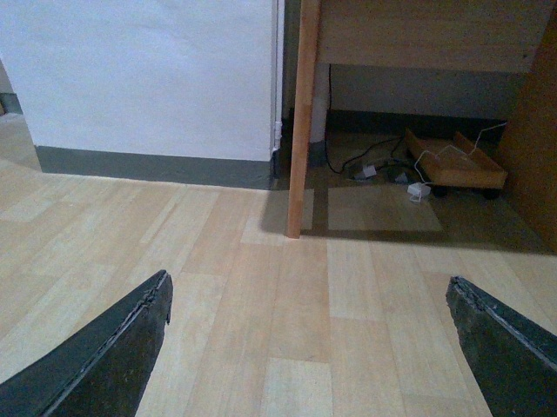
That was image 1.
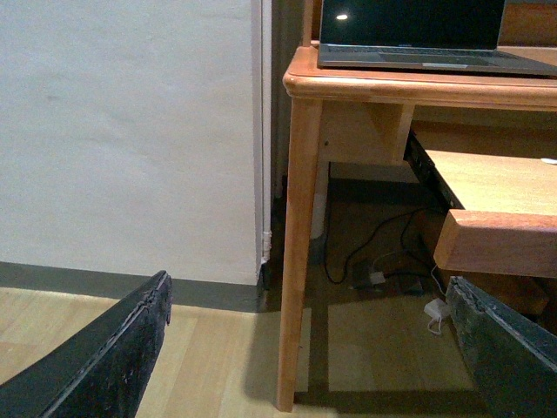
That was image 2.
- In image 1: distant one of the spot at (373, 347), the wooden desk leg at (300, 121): the wooden desk leg at (300, 121)
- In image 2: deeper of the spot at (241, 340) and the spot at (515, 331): the spot at (241, 340)
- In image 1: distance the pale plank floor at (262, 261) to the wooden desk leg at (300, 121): 36.7 cm
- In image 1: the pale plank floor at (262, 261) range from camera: 90.4 cm
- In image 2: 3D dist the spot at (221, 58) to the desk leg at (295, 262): 41.5 cm
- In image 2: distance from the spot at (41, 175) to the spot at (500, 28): 98.3 cm
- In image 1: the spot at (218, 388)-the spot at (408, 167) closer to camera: the spot at (218, 388)
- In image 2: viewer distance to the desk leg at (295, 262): 55.6 cm
